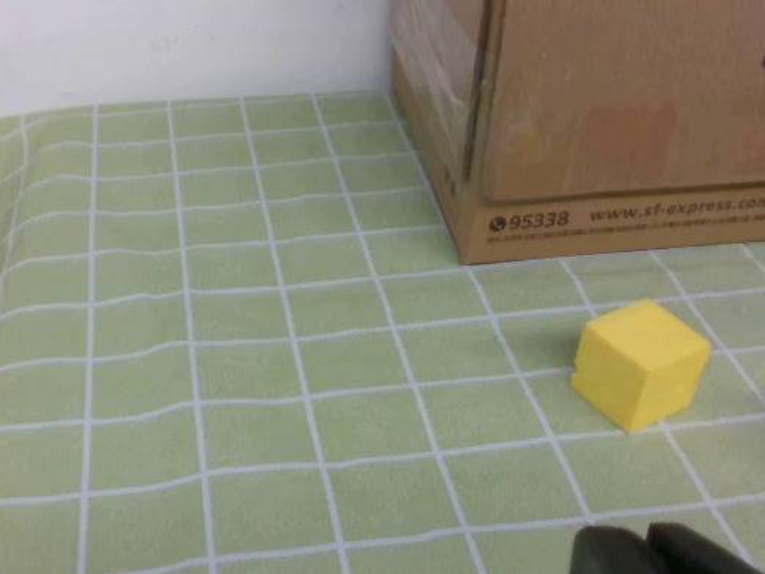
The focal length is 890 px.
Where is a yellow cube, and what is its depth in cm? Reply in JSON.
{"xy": [641, 360], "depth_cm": 36.4}
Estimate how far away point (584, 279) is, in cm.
46.1
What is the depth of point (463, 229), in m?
0.464
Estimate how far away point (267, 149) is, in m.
0.566
